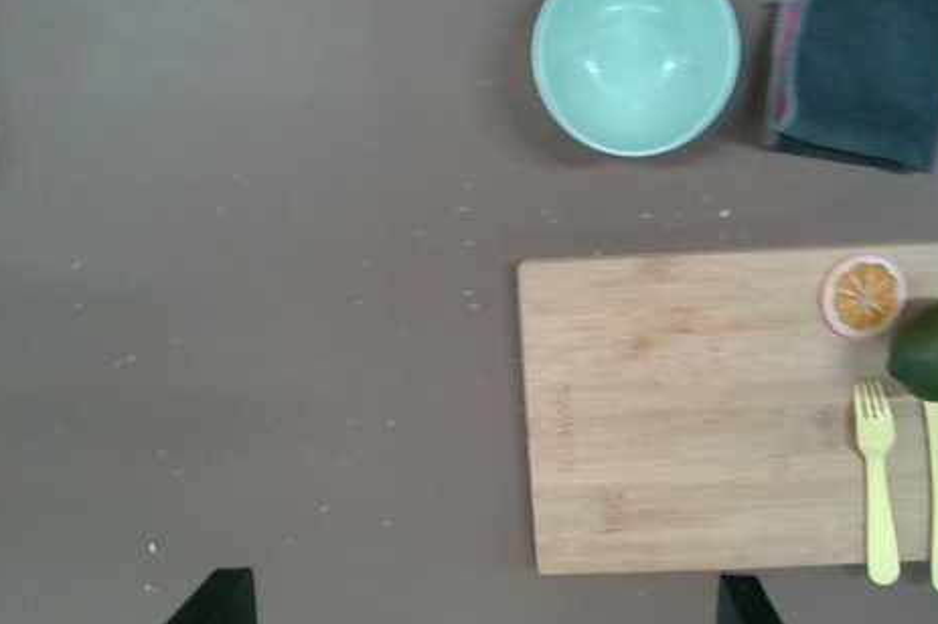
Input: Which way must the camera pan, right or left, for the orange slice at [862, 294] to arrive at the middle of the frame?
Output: right
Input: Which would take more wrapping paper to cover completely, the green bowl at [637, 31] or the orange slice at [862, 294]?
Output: the green bowl
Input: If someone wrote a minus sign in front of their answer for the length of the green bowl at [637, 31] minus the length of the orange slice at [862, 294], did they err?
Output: yes
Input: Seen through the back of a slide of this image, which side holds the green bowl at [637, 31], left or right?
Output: left
